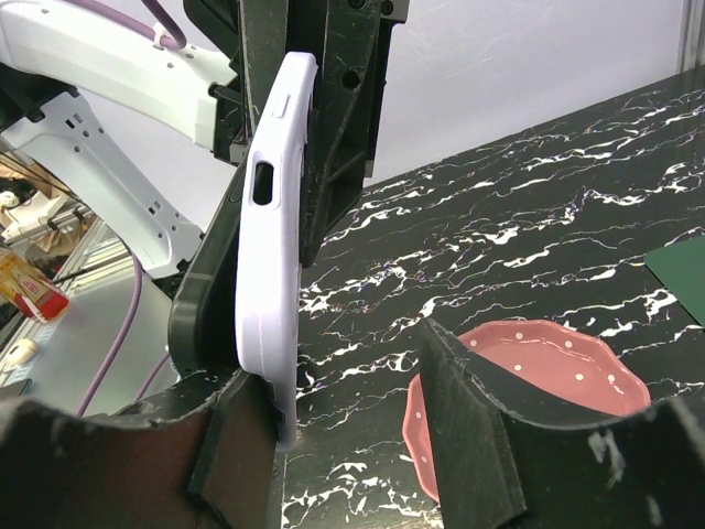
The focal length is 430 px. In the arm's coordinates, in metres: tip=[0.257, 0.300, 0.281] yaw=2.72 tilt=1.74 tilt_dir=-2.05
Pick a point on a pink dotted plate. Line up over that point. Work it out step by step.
Pink dotted plate: pixel (566, 363)
Where the gripper would land: below the picture
Offset right in the picture ≈ 0.113 m
Offset up in the picture ≈ 0.141 m
Picture right, in the arm's axes = (cos(yaw), sin(yaw)) = (cos(2.72), sin(2.72)) = (-0.912, 0.409)
Picture up, in the arm's axes = (-sin(yaw), cos(yaw)) = (-0.409, -0.912)
Move = offset right × picture right + offset up × picture up = 0.113 × (-0.912, 0.409) + 0.141 × (-0.409, -0.912) = (-0.161, -0.082) m
Target = tip + move = (0.257, 0.300) + (-0.161, -0.082) = (0.096, 0.218) m
Distance to move = √((-0.161)² + (-0.082)²) = 0.181 m
Lined up before the move (within 0.02 m)? 0.181 ≥ 0.02, so no
